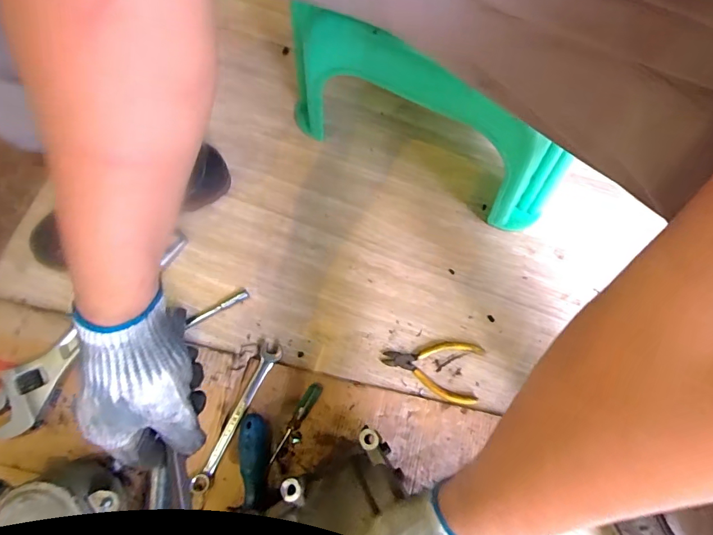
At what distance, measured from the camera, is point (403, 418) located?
499 millimetres

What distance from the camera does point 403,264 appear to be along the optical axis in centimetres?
55.2

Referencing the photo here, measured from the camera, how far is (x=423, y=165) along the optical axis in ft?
1.941

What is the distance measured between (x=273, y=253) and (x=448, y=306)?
0.229 metres

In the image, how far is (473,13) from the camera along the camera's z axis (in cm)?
22.9

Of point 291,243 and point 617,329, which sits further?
point 291,243

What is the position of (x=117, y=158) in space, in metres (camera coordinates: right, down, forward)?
(-0.129, -0.059, 0.249)

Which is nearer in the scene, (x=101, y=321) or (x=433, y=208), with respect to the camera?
(x=101, y=321)

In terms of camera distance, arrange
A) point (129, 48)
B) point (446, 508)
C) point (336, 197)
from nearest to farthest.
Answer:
point (129, 48)
point (446, 508)
point (336, 197)

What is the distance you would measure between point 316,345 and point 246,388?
0.091m

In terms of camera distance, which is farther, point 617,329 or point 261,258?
point 261,258

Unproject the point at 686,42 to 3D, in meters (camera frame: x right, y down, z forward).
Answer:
(0.130, -0.088, 0.166)

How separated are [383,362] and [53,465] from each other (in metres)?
0.369

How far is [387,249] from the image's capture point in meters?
0.559

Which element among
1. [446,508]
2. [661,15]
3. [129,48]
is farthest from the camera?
[446,508]

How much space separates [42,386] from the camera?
0.502m

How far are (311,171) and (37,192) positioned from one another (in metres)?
0.355

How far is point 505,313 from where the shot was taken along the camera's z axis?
530 mm

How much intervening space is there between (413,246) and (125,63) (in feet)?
1.263

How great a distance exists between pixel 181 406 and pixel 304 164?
15.05 inches

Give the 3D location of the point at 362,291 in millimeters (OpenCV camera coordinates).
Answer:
(9, 30, 545)

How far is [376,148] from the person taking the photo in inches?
23.77

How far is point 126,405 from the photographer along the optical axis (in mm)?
298
